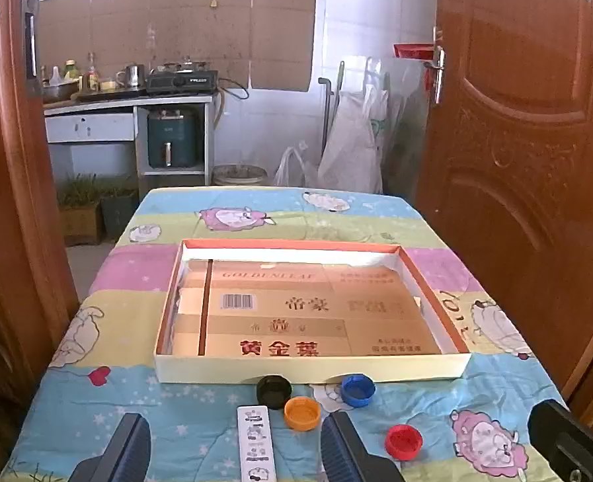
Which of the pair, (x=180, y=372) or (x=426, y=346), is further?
(x=426, y=346)

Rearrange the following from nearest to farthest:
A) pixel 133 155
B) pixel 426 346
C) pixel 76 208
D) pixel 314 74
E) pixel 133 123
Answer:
pixel 426 346 → pixel 133 123 → pixel 76 208 → pixel 133 155 → pixel 314 74

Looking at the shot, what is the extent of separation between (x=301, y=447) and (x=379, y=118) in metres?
1.569

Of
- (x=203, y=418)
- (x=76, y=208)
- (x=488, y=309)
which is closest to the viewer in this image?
(x=203, y=418)

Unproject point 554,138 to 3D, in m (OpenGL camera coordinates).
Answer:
(0.524, 0.229, -0.685)

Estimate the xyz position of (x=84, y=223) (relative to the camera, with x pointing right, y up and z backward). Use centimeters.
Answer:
(-106.8, 12.4, -187.4)

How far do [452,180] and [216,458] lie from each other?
1.042m

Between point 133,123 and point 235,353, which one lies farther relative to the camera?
point 133,123

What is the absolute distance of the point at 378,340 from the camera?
0.417 meters

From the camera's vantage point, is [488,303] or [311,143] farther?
[311,143]

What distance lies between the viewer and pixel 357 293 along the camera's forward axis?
487 mm

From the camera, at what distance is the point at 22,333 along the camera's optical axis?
302 mm

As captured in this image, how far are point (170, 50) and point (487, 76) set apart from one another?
1.742 m

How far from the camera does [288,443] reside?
0.954 ft

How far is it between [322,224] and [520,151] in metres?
0.510

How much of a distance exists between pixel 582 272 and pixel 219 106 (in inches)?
76.32

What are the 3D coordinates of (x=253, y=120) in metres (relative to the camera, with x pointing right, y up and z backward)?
(-0.221, 0.683, -2.202)

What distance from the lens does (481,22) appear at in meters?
0.874

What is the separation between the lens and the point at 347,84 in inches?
88.25

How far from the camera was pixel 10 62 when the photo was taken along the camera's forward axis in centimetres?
25.1

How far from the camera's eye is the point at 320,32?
6.880 feet

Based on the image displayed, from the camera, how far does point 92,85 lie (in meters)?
1.982

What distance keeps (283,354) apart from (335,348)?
5.4 cm
